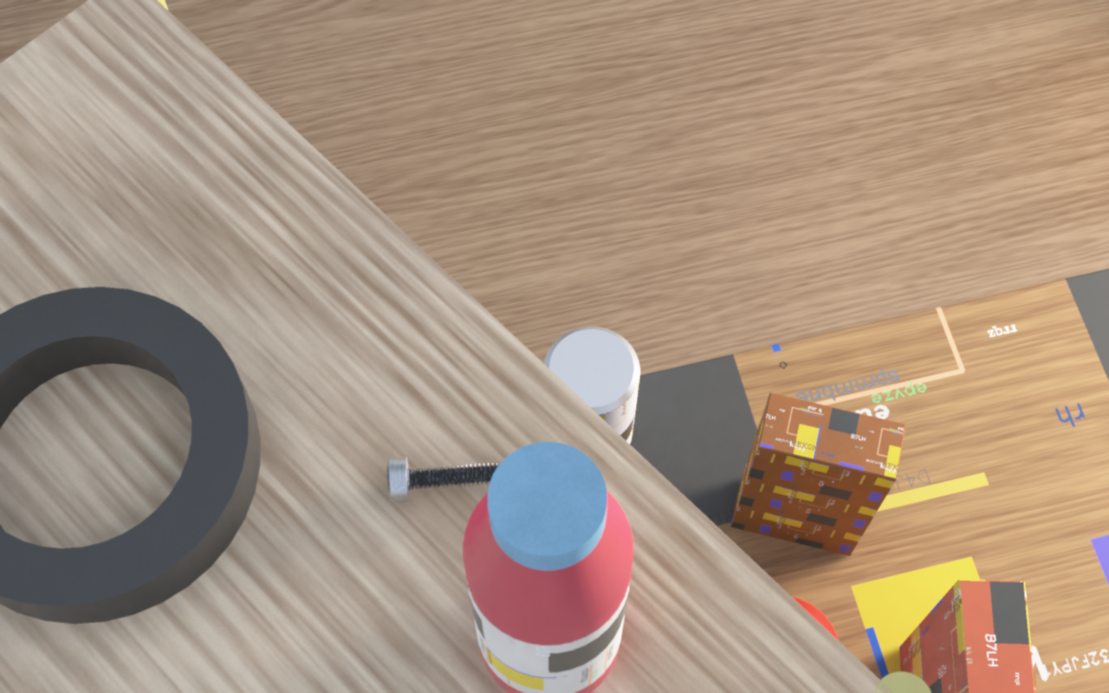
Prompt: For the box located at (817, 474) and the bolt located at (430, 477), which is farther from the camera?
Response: the box

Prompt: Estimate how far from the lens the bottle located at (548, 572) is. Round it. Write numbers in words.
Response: sixteen inches

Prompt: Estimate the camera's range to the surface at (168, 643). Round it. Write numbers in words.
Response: twenty inches

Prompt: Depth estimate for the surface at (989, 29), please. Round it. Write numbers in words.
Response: eighty-two inches

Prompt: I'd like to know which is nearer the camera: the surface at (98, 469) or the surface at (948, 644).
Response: the surface at (98, 469)

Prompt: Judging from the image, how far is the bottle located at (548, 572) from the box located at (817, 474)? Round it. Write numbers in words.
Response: twenty-five inches

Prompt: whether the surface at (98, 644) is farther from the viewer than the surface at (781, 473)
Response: no

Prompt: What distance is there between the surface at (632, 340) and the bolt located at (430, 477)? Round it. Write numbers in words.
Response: fifty-four inches

